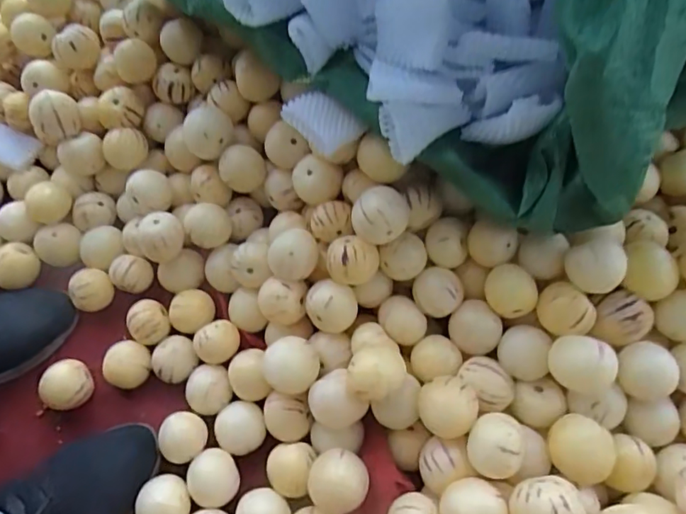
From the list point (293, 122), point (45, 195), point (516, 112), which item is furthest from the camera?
point (45, 195)

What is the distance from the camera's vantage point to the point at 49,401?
20.07 inches

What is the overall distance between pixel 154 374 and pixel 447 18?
434 mm

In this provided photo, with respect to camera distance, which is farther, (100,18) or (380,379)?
(100,18)

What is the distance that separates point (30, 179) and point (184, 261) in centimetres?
23.0

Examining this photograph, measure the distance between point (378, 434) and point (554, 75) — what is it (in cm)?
34.7

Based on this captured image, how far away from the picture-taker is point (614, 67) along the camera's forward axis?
1.051ft

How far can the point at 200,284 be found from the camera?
1.867 feet

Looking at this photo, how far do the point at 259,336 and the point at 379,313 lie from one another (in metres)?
0.133

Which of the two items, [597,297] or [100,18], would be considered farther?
[100,18]

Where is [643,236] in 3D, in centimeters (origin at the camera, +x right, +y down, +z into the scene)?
(27.8, -2.0, 48.4)

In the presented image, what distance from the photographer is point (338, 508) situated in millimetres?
454

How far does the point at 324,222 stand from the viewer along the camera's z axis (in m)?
0.509

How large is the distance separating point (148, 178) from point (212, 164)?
0.071 metres

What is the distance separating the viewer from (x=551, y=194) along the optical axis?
427 mm

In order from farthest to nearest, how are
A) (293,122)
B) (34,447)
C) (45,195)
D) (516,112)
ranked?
(45,195) > (34,447) > (293,122) > (516,112)

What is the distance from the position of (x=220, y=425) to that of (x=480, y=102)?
390mm

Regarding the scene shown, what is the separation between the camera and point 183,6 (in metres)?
0.505

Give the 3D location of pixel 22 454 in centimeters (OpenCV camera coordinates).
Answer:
(-31.7, 19.5, 51.6)

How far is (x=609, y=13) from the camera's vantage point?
1.073 ft

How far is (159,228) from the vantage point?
53.2 centimetres

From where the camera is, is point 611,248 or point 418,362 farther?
point 418,362

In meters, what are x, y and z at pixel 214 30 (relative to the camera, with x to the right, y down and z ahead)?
(-0.152, -0.267, 0.599)
